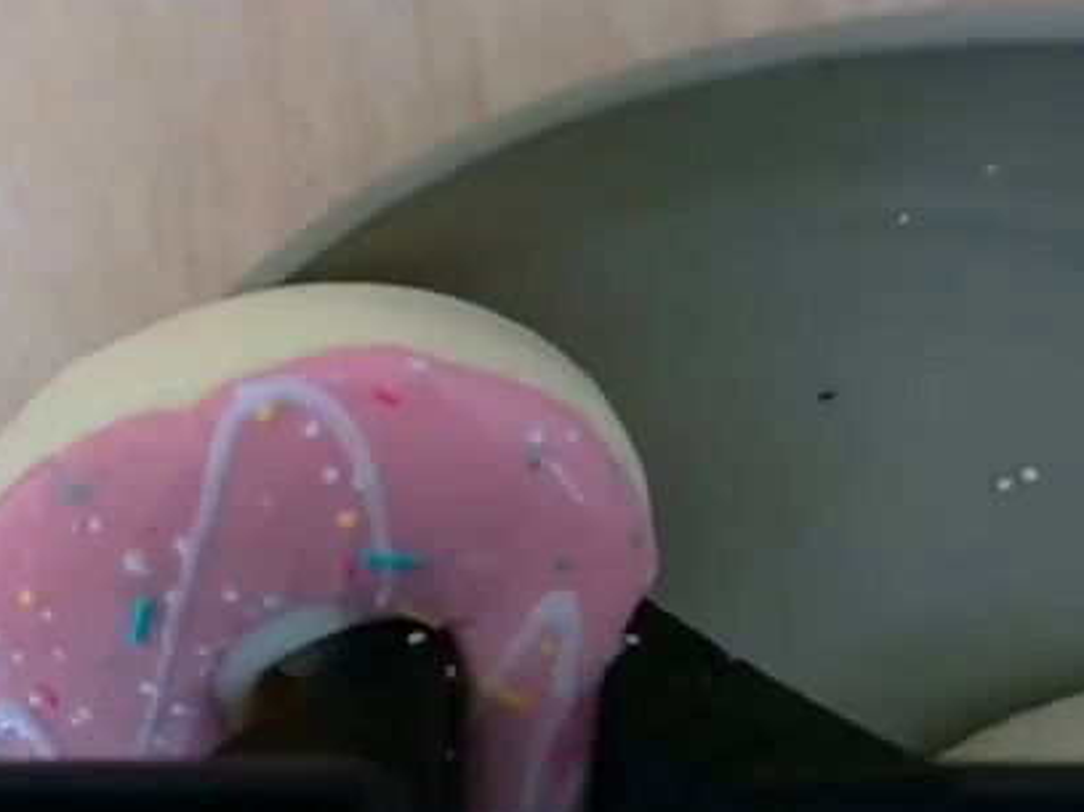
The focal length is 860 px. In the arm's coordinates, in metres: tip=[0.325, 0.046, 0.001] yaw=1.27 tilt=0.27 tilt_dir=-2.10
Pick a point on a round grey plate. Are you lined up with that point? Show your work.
Round grey plate: pixel (946, 302)
Where the gripper would land: (501, 579)
Gap right in the picture ≈ 0.047 m
Gap up in the picture ≈ 0.035 m
Picture right, in the arm's axes = (cos(yaw), sin(yaw)) = (cos(1.27), sin(1.27)) = (0.296, 0.955)
Picture up, in the arm's axes = (-sin(yaw), cos(yaw)) = (-0.955, 0.296)
Move = gap right × picture right + gap up × picture up = 0.047 × (0.296, 0.955) + 0.035 × (-0.955, 0.296) = (-0.020, 0.055) m
Goal = tip + move = (0.325, 0.046) + (-0.020, 0.055) = (0.305, 0.101) m
Distance to move = √((-0.020)² + 0.055²) = 0.059 m
Lined up (within 0.02 m)? 0.059 ≥ 0.02, so no
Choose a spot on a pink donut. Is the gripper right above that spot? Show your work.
Pink donut: pixel (283, 552)
Where the gripper would land: (501, 579)
Gap right in the picture ≈ -0.016 m
Gap up in the picture ≈ 0.015 m
Picture right, in the arm's axes = (cos(yaw), sin(yaw)) = (cos(1.27), sin(1.27)) = (0.296, 0.955)
Picture up, in the arm's axes = (-sin(yaw), cos(yaw)) = (-0.955, 0.296)
Move = gap right × picture right + gap up × picture up = -0.016 × (0.296, 0.955) + 0.015 × (-0.955, 0.296) = (-0.019, -0.011) m
Goal = tip + move = (0.325, 0.046) + (-0.019, -0.011) = (0.306, 0.035) m
Distance to move = √((-0.019)² + (-0.011)²) = 0.022 m
Lined up (within 0.02 m)? 0.022 ≥ 0.02, so no
